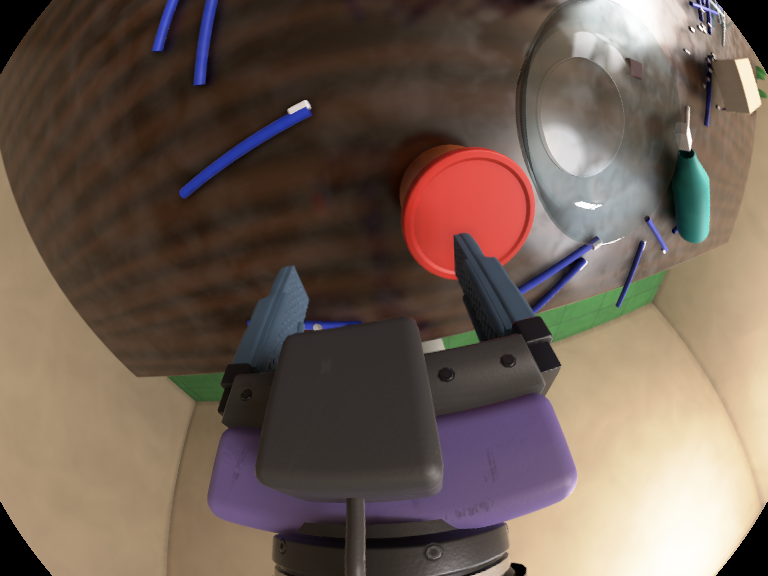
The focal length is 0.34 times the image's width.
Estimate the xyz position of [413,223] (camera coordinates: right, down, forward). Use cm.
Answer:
(1.8, -4.0, 16.2)

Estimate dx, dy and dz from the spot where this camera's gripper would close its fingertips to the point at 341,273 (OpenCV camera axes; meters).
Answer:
(-0.036, -0.002, 0.092)

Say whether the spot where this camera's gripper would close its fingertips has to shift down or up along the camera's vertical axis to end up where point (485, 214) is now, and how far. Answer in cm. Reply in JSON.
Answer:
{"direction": "up", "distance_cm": 3.7}

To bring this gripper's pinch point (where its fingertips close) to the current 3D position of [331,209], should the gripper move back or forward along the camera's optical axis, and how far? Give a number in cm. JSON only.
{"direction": "forward", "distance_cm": 5.1}

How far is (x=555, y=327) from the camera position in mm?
1587

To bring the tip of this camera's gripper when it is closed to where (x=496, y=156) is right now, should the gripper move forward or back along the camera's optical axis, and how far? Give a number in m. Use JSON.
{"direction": "back", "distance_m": 0.023}

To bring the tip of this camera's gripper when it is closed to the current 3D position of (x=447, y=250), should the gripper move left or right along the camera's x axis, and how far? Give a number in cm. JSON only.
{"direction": "right", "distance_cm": 4.8}

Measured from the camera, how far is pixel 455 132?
0.576 ft

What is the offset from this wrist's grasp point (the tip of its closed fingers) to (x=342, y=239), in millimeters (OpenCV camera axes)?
(-31, -31, 69)

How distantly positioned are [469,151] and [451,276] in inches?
3.54

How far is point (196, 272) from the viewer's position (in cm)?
22.9

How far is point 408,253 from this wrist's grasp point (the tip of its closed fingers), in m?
0.091

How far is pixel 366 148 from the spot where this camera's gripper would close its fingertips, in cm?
9.6

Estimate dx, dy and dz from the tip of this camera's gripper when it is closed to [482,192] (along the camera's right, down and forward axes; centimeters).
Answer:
(6.7, -4.9, -0.6)

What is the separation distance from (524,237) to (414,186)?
9.2cm

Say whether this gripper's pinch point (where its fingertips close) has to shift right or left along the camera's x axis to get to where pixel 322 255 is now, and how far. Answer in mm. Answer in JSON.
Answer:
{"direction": "left", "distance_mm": 51}

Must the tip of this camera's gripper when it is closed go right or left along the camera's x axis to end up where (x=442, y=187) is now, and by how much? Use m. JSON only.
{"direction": "right", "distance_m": 0.040}

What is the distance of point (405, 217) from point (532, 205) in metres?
0.090

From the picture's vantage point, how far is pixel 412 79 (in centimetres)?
14.8

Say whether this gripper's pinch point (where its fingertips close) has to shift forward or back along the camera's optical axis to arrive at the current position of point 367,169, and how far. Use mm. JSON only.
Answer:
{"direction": "forward", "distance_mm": 33}
